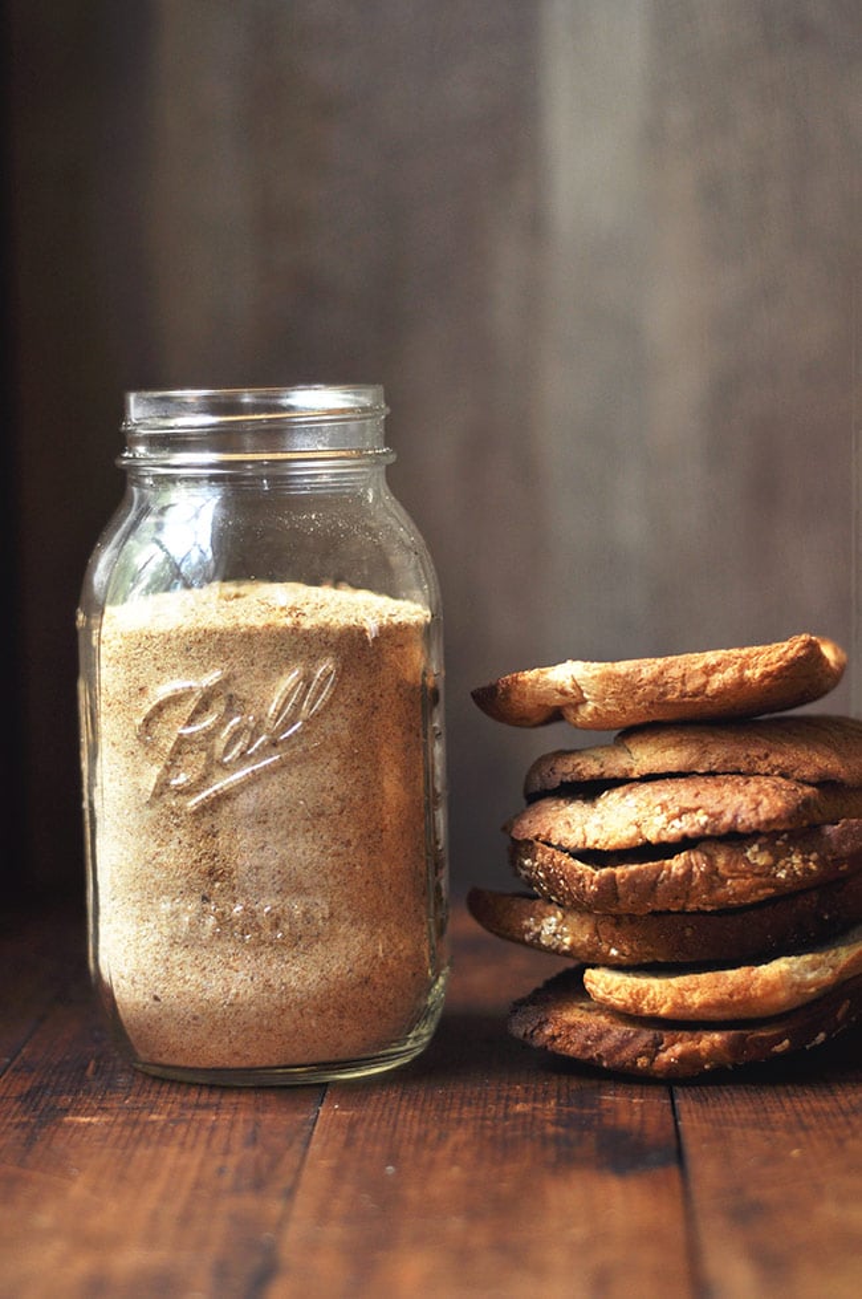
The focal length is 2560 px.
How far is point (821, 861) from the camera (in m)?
0.623
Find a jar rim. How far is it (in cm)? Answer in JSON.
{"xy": [251, 405], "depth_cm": 65.3}
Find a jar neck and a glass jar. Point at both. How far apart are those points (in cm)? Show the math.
Jar neck: pixel (256, 430), depth ≈ 65.5 cm
Glass jar: pixel (264, 742), depth ≈ 63.2 cm
Gap in the image plane ≈ 7.9 cm
Depth gap = 65.5 − 63.2 = 2.3 cm
Distance = √(gap in the image plane² + depth gap²) = √(7.9² + 2.3²) = 8.2 cm
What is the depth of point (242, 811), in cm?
63.4
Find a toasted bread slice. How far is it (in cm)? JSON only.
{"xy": [669, 686], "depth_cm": 62.8}
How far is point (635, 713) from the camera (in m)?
0.637
